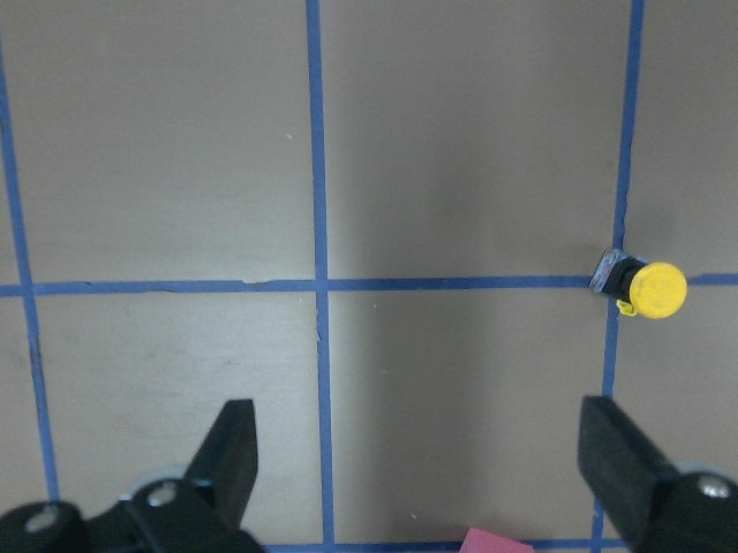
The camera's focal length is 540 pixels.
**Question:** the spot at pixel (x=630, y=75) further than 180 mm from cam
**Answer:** yes

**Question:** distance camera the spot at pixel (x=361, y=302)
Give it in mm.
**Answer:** 437 mm

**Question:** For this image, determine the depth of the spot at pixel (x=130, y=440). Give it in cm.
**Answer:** 45.5 cm

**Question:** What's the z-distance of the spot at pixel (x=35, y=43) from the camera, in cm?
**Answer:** 39.7 cm

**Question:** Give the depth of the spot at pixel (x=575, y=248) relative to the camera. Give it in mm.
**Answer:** 432 mm

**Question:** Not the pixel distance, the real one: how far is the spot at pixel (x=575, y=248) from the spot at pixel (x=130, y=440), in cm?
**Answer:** 40.2 cm

